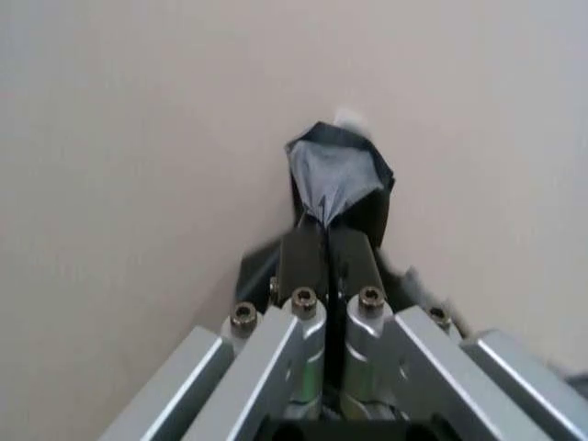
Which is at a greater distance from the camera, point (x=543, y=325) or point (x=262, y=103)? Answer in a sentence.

In this photo, of point (x=543, y=325) and point (x=262, y=103), the more distant one is point (x=543, y=325).

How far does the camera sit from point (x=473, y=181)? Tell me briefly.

The z-distance from the camera to point (x=473, y=181) is 0.525 m.

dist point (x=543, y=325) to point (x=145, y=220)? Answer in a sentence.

The actual distance between point (x=543, y=325) and point (x=145, y=220) is close to 0.808 m.

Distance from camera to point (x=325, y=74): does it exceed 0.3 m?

yes

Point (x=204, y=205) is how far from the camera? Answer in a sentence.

The distance between the camera and point (x=204, y=205) comes out to 0.379 m.

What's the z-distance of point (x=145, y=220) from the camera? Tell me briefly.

Point (x=145, y=220) is at a depth of 0.358 m.

